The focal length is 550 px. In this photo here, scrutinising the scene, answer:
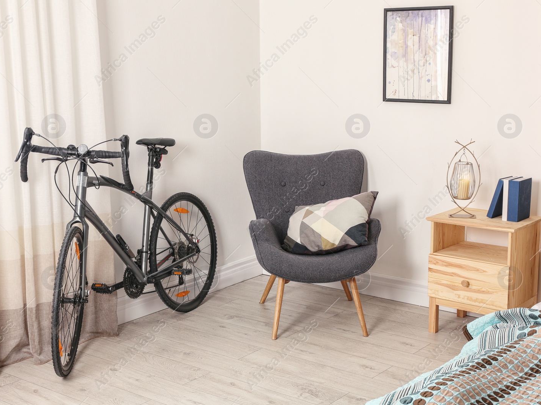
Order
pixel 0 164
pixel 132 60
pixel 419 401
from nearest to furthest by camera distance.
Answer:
pixel 419 401
pixel 0 164
pixel 132 60

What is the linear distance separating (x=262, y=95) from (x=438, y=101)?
1.29 metres

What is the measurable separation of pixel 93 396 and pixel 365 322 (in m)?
1.45

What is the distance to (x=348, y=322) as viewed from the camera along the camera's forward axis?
10.1 feet

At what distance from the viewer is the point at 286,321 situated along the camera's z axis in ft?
10.1

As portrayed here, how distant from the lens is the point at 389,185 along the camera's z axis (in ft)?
11.1

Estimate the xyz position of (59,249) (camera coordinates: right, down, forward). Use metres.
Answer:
(-1.01, 0.23, 2.66)

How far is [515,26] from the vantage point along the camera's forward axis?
9.15 ft

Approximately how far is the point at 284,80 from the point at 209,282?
1.46m

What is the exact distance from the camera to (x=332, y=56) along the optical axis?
3488 millimetres

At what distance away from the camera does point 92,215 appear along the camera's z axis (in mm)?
2567

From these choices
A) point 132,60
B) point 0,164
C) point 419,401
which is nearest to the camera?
point 419,401

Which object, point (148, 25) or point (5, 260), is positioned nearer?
point (5, 260)

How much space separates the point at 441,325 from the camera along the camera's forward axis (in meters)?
3.00

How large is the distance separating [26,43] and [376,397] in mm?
2164

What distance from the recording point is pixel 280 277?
2.84 m

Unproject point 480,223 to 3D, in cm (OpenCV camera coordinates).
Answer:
(105, 11, 270)

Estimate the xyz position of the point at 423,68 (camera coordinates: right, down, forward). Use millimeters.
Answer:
(876, -769, 3115)

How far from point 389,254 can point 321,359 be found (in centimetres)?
107

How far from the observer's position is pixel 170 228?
10.6 feet

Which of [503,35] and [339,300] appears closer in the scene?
[503,35]

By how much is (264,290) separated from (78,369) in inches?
50.0

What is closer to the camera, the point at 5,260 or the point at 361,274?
the point at 5,260
